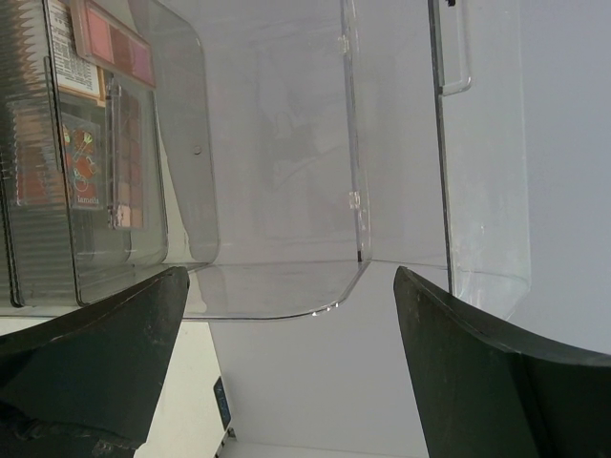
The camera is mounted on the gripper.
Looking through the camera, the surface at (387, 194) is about 0.523 metres away.
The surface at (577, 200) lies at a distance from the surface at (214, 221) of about 0.418 metres.
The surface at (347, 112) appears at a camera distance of 0.325 metres.
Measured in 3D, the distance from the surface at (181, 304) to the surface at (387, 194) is 0.419 metres.
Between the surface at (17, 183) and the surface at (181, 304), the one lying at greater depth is the surface at (17, 183).
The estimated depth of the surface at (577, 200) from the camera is 0.436 metres.
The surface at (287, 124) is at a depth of 0.345 metres.
